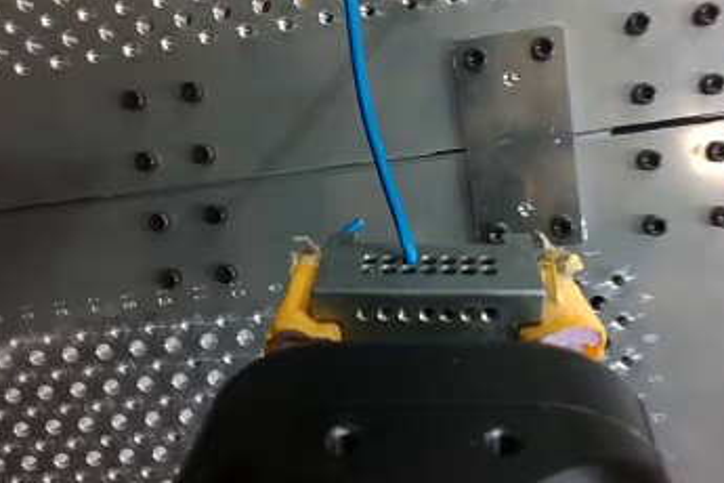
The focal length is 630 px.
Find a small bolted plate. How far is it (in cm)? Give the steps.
Position in the image: (519, 137)
Edge pixels: (464, 145), (572, 134)
Apparent span = √((572 − 464)² + (145 − 134)²) = 109 px
Actual span ≈ 5.4 cm
Depth = focal length × actual span / apparent span = 630 × 5.4 / 109 = 31.2 cm
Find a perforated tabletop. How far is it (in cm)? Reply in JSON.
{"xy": [89, 240], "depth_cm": 34.8}
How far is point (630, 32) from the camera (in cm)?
30.3
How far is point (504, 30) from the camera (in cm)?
30.9
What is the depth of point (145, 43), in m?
0.333
